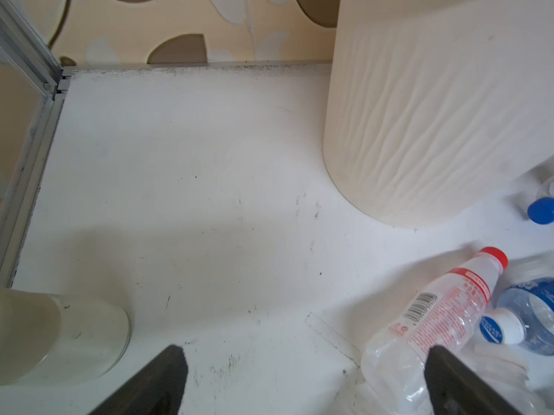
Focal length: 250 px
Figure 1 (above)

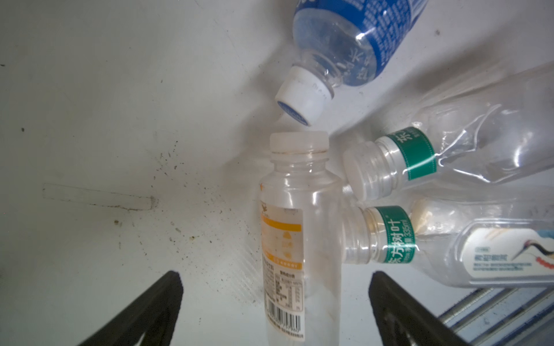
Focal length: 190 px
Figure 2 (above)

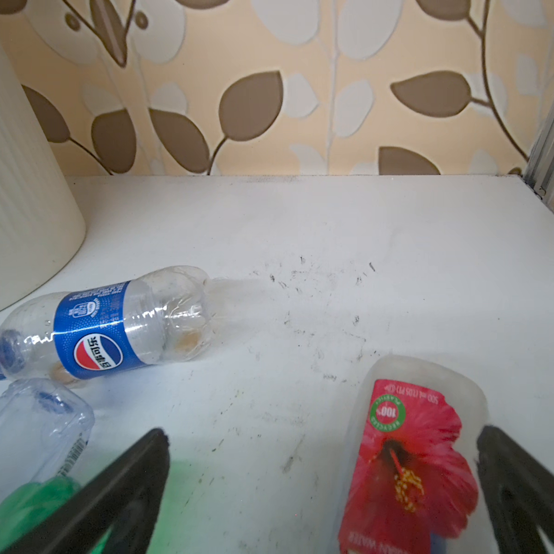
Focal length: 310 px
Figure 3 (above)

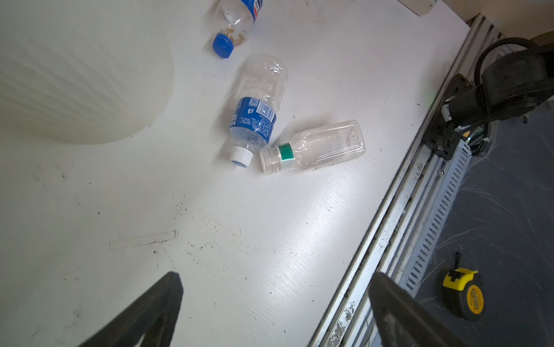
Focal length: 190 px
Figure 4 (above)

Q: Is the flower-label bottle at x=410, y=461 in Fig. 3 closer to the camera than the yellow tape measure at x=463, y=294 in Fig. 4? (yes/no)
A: yes
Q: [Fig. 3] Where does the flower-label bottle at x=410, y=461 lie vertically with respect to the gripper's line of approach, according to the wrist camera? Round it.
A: down by 0.03 m
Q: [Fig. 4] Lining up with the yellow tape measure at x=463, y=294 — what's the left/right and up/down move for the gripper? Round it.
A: right by 0.32 m, then down by 0.23 m
